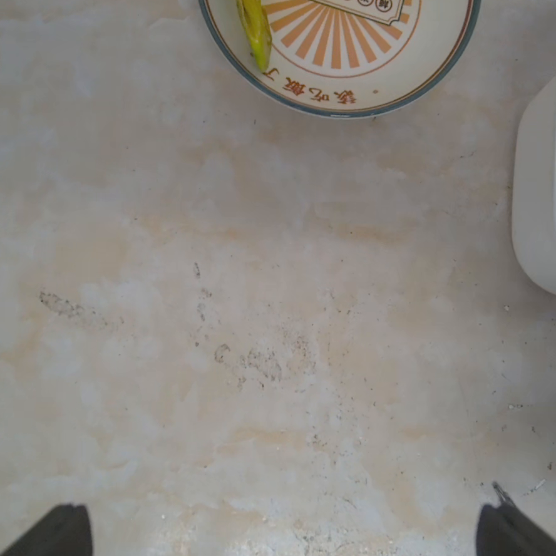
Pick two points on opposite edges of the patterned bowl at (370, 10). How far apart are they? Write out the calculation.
Actual size ≈ 19.1 cm
Edges: (199, 0), (470, 37)
Apparent size = √((470 - 199)² + (37 - 0)²) = 274 px
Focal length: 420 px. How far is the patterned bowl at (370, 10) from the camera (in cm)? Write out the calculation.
Distance from the camera = focal length × actual size / apparent size = 420 × 19.1 / 274 = 29.3 cm
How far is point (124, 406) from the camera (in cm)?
27.6
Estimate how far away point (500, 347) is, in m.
0.291
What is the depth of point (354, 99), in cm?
28.8
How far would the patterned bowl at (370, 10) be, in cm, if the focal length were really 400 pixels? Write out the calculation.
Distance from the camera = focal length × actual size / apparent size = 400 × 19.1 / 274 = 27.9 cm
